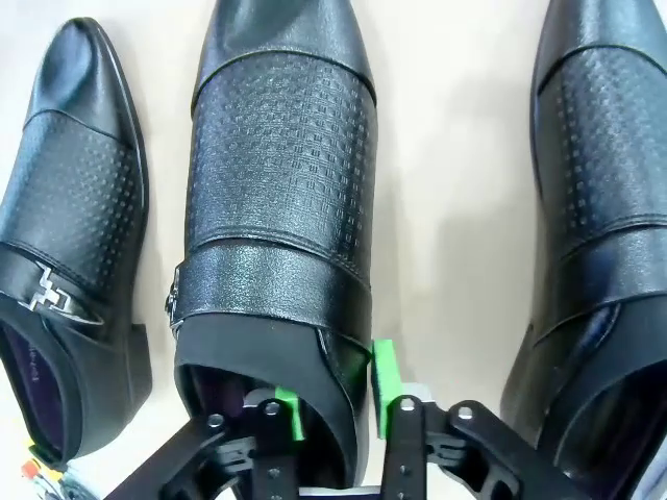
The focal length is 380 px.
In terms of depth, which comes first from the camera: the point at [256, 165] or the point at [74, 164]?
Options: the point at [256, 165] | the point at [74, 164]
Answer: the point at [256, 165]
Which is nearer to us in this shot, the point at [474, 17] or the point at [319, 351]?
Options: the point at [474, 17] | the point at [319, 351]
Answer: the point at [319, 351]
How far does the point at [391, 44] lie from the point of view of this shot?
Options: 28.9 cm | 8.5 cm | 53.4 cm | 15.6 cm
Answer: 15.6 cm
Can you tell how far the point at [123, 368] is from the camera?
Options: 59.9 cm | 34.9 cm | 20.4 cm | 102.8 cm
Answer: 20.4 cm
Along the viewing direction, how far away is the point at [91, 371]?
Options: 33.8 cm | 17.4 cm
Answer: 17.4 cm
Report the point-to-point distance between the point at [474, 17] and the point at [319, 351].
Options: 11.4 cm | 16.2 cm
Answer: 16.2 cm
